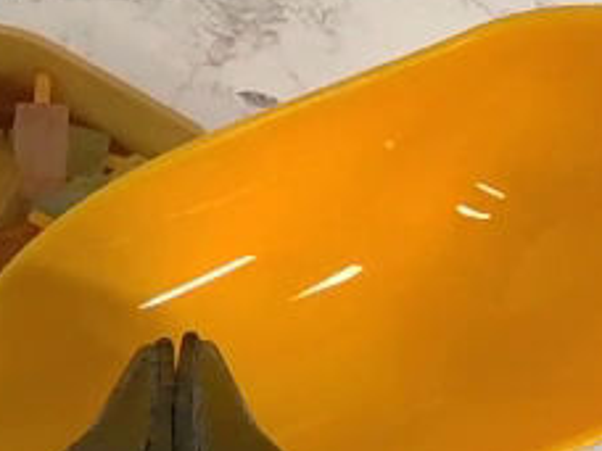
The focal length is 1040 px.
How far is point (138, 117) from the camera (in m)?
0.28
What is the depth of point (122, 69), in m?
0.32
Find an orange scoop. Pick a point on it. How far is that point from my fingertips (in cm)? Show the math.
Where the fingertips would meet: pixel (174, 368), depth: about 14.9 cm
Orange scoop: pixel (484, 254), depth: about 16.2 cm
Forward = object depth - fingertip depth = 16.2 - 14.9 = 1.3 cm
Right of the fingertips: about 4.8 cm
Down from the fingertips: about -1.6 cm
Distance = sqrt(forward^2 + right^2 + down^2) = sqrt(1.3^2 + 4.8^2 + (-1.6)^2) = 5.2 cm
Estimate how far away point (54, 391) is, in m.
0.16
